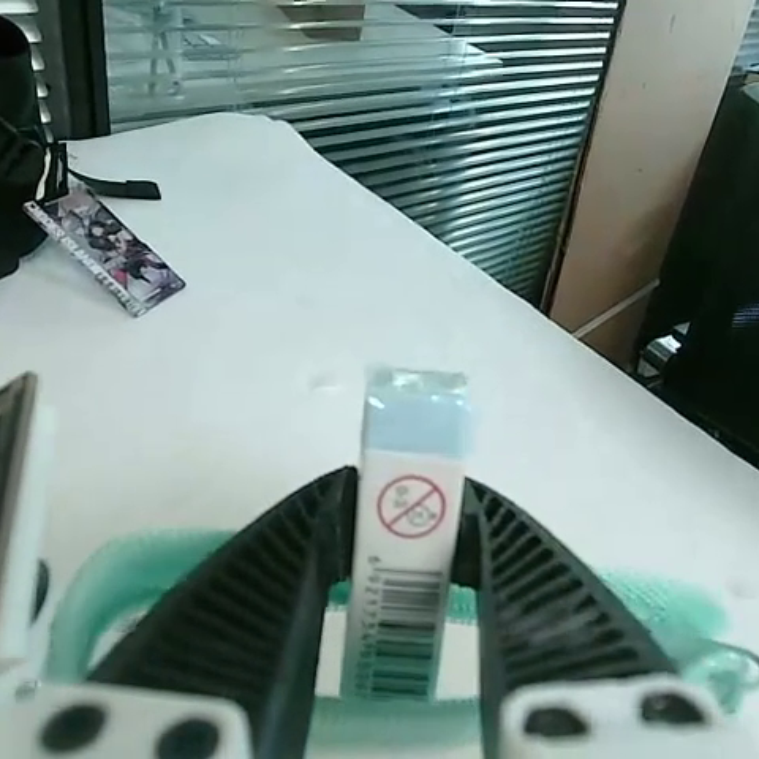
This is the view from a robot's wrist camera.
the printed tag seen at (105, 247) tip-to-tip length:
8.9 cm.
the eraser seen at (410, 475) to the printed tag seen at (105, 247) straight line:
40.6 cm.
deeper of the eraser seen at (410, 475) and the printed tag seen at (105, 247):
The printed tag.
